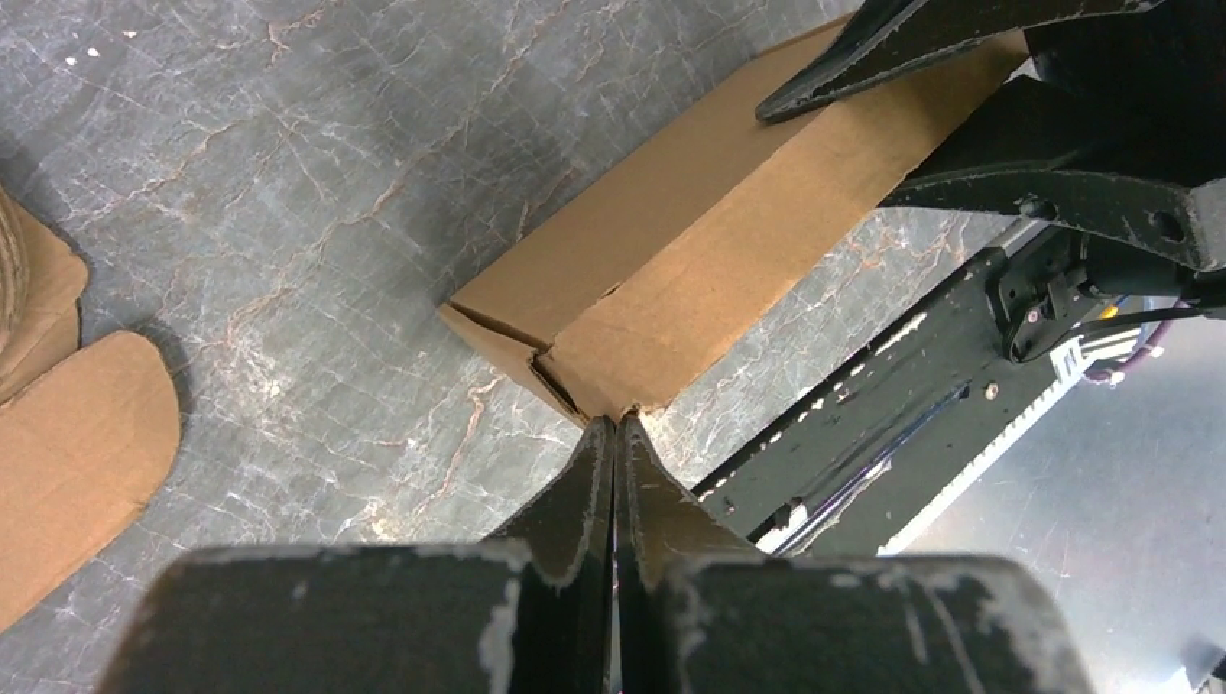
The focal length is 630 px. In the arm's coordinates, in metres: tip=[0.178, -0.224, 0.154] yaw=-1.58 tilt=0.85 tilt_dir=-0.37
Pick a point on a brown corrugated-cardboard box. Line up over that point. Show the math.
Brown corrugated-cardboard box: at (610, 307)
Where the gripper would land: (494, 359)
Offset right in the image ~ 0.003 m
Offset up in the image ~ 0.029 m
Image right, in the arm's axes = (cos(yaw), sin(yaw)) = (cos(-1.58), sin(-1.58)) = (-0.009, -1.000)
Image up, in the arm's axes = (-sin(yaw), cos(yaw)) = (1.000, -0.009)
Move = offset right * image right + offset up * image up = 0.003 * (-0.009, -1.000) + 0.029 * (1.000, -0.009) = (0.029, -0.003) m
Goal = tip + move = (0.178, -0.224) + (0.029, -0.003) = (0.207, -0.227) m
Length of the move = sqrt(0.029**2 + (-0.003)**2) = 0.029 m
Lined up before moving (within 0.02 m)? 0.029 >= 0.02, so no
